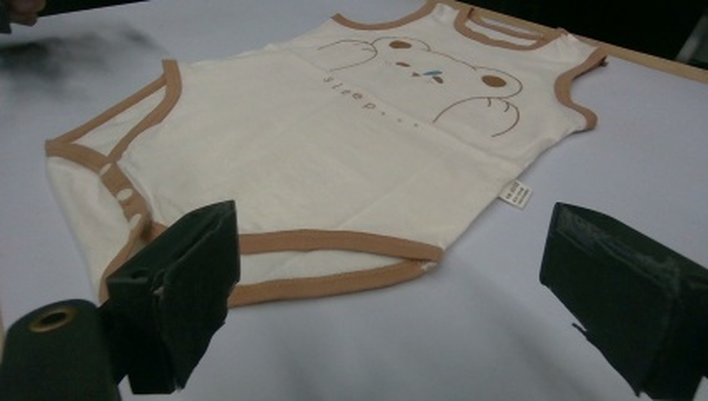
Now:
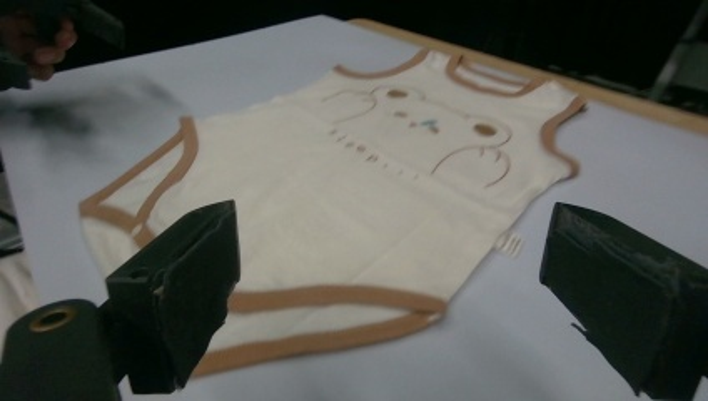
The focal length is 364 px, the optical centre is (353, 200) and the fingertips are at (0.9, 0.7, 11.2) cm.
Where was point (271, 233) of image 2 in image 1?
[253, 176]
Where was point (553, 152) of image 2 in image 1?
[568, 105]
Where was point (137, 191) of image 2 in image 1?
[111, 132]
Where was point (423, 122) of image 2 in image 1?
[427, 73]
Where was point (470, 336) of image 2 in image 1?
[465, 289]
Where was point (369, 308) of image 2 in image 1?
[357, 254]
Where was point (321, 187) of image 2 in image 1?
[311, 133]
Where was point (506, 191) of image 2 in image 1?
[515, 141]
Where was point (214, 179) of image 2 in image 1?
[196, 123]
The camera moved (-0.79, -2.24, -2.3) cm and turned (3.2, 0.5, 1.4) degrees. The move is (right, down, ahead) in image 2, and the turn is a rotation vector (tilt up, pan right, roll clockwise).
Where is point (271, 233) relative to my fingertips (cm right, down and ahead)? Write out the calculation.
Match in image 1: (253, 176)
Lens distortion: small
With the camera's turn undone = (253, 176) rotated by (-3.2, -0.5, -1.4) degrees = (249, 199)
Shift in y = 199 - 233 = -34 px
Pixels from centre = 199 - 200 = -1 px
Depth = (focal length * move down - pixels from centre * move ahead) / shift = (364 * (-2.24) - (-1) * (-2.3)) / (-34) = (-815.36 - 2.3) / (-34) = -817.66 / (-34) = 24.0 cm
Right of the camera = (x - centre x) * depth / focal length = (271 - 353) * 24.0 / 364 = -5.4 cm
Down from the camera = (y - centre y) * depth / focal length = (233 - 200) * 24.0 / 364 = 2.2 cm
From the fingertips = (right, down, depth) - fingertips = (-5.4, 2.2, 24.0) - (0.9, 0.7, 11.2) = (-6.3, 1.5, 12.8) cm
Between the fingers? no
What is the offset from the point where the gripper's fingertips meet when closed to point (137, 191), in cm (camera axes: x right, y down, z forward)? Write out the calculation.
Match in image 1: (111, 132)
Lens distortion: small
With the camera's turn undone = (111, 132) rotated by (-3.2, -0.5, -1.4) degrees = (107, 158)
Shift in y = 158 - 191 = -33 px
Pixels from centre = 158 - 200 = -42 px
Depth = (focal length * move down - pixels from centre * move ahead) / shift = (364 * (-2.24) - (-42) * (-2.3)) / (-33) = (-815.36 - 96.6) / (-33) = -911.96 / (-33) = 27.6 cm
Right of the camera = (x - centre x) * depth / focal length = (137 - 353) * 27.6 / 364 = -16.4 cm
Down from the camera = (y - centre y) * depth / focal length = (191 - 200) * 27.6 / 364 = -0.7 cm
From the fingertips = (right, down, depth) - fingertips = (-16.4, -0.7, 27.6) - (0.9, 0.7, 11.2) = (-17.3, -1.4, 16.4) cm
Between the fingers? no
